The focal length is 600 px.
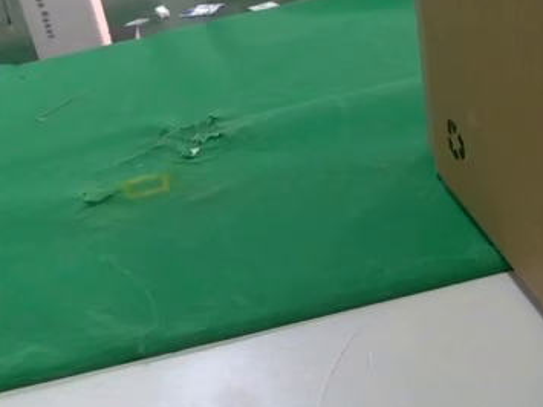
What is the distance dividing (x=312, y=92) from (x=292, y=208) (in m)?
0.190

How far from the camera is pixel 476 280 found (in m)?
0.334

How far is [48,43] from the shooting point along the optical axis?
2269mm

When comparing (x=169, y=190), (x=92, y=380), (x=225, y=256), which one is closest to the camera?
(x=92, y=380)

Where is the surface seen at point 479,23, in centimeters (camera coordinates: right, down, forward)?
(9.3, -8.1, 27.4)

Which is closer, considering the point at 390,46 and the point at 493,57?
the point at 493,57

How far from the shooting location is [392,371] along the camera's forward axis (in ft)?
0.946

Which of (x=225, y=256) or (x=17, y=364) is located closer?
(x=17, y=364)

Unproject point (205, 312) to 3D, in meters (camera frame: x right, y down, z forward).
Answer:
(-0.036, 0.060, 0.330)

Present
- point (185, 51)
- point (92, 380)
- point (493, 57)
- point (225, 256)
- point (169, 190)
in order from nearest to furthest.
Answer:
point (493, 57) → point (92, 380) → point (225, 256) → point (169, 190) → point (185, 51)

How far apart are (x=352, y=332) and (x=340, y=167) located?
0.158 m

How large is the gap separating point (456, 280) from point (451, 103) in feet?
0.318

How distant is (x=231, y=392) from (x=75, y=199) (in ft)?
0.755

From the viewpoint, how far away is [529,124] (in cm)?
26.0

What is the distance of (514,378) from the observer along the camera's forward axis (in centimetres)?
27.7

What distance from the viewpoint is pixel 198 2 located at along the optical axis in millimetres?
3877

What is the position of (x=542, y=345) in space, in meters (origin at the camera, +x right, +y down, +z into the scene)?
(0.125, 0.065, 0.292)

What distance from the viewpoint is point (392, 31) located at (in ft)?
2.170

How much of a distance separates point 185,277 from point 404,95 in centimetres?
26.9

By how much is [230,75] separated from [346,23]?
17.0cm

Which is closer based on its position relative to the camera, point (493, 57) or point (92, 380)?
point (493, 57)

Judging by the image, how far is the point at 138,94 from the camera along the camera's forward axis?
625 millimetres

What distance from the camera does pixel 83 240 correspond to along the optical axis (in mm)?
403
